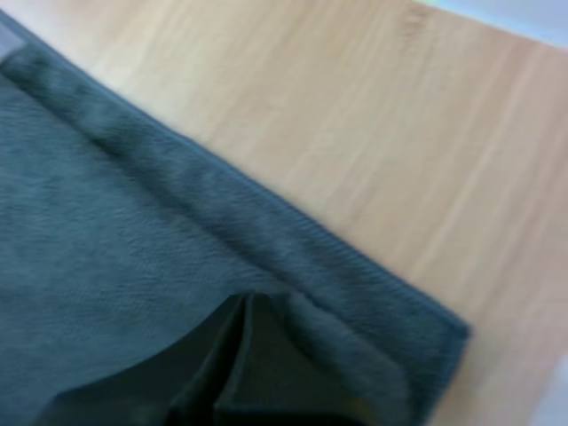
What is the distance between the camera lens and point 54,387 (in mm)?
133

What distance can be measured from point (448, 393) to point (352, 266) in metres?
0.052

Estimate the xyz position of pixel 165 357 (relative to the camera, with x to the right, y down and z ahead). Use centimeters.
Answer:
(-2.5, 2.9, 7.1)

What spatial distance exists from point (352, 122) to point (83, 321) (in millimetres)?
139

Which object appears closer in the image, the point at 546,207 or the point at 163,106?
the point at 546,207

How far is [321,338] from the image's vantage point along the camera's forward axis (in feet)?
0.392

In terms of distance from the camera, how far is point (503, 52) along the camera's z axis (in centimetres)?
13.5

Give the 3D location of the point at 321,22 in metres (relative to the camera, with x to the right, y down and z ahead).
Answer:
(0.016, -0.090, 0.159)

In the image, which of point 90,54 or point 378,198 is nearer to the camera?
point 378,198

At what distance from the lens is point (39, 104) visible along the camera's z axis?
0.582ft

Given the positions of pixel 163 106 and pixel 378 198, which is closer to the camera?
pixel 378 198

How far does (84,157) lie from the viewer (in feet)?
0.528

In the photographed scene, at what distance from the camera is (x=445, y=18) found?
5.68 inches

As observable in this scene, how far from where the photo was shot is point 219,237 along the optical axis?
144 mm

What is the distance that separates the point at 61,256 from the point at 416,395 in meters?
0.152

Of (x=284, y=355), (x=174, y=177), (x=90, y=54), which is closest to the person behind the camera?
(x=284, y=355)

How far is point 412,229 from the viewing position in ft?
0.417

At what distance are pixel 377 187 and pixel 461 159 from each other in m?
0.033

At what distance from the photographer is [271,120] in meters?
0.153

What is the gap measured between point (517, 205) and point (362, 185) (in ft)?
0.180

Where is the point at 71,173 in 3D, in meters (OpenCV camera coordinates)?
(-0.102, -0.020, 0.160)

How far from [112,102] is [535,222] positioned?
0.638 ft

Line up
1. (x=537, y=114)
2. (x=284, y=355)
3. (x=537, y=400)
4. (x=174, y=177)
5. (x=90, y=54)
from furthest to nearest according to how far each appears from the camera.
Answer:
(x=90, y=54) → (x=174, y=177) → (x=537, y=114) → (x=537, y=400) → (x=284, y=355)
